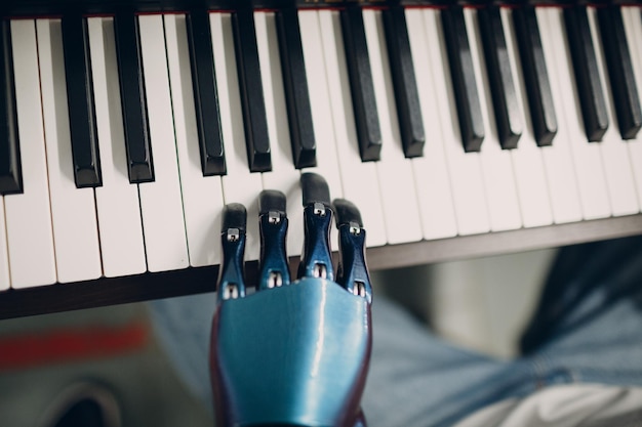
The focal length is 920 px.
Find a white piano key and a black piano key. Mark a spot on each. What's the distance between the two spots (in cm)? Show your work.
White piano key: pixel (33, 171), depth ≈ 48.6 cm
Black piano key: pixel (80, 100), depth ≈ 48.8 cm
Offset in the image plane ≈ 4.5 cm
Depth offset = 48.8 − 48.6 = 0.2 cm
Distance = √(offset in the image plane² + depth offset²) = √(4.5² + 0.2²) = 4.5 cm
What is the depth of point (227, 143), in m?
0.505
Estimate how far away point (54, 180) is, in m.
0.487
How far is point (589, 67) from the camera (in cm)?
55.5
